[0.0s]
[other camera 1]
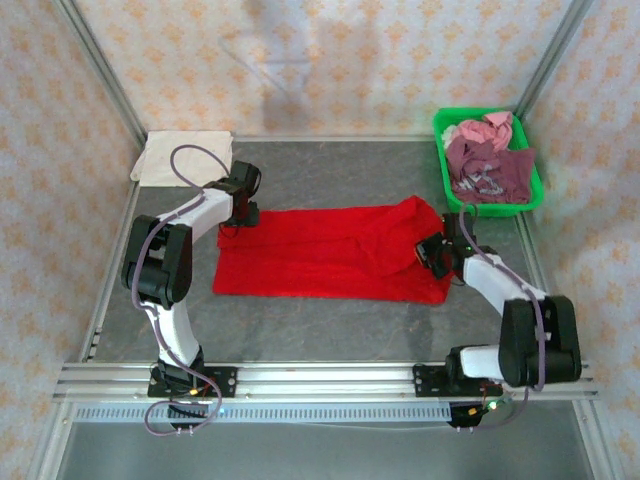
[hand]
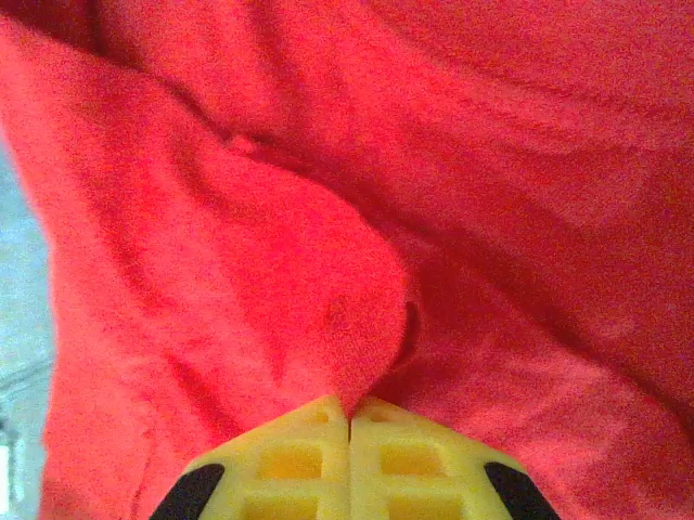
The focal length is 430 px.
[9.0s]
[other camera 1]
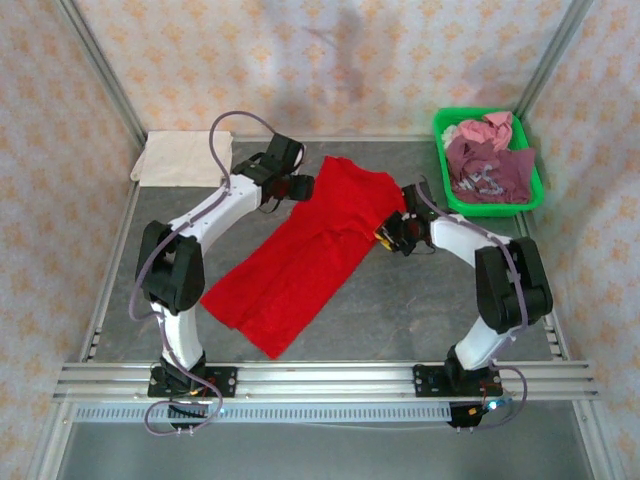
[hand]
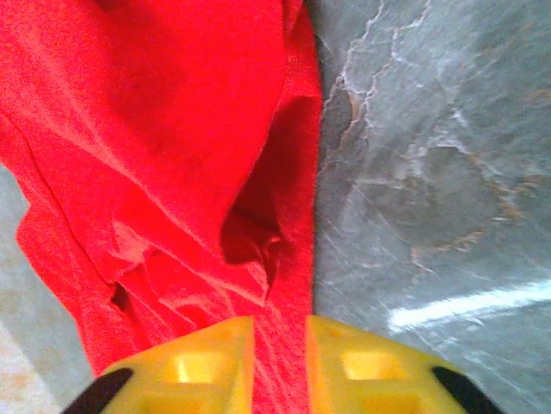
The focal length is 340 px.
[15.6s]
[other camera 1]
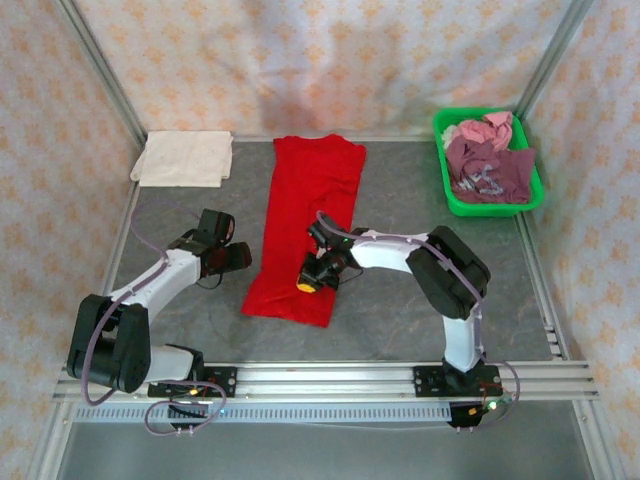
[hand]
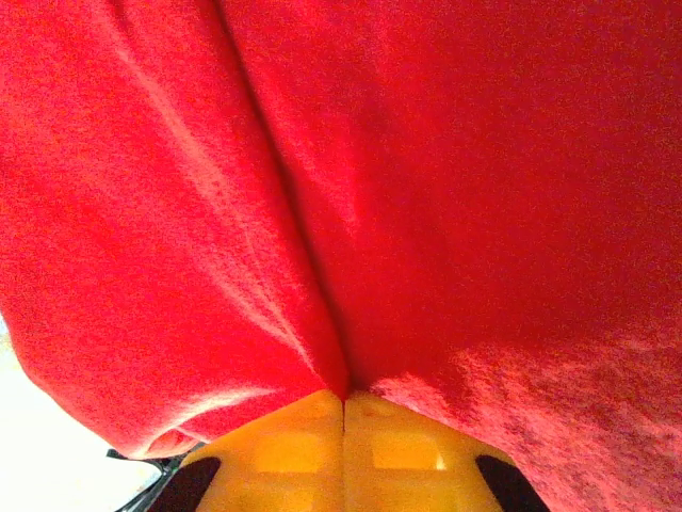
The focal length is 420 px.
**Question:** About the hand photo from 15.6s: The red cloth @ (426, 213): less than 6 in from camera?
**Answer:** Yes

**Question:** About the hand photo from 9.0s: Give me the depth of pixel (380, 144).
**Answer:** The photo places pixel (380, 144) at a depth of 3.9 in.

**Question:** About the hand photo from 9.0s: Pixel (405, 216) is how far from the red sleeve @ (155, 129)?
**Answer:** Between the red sleeve @ (155, 129) and pixel (405, 216), the distance is 3.6 in.

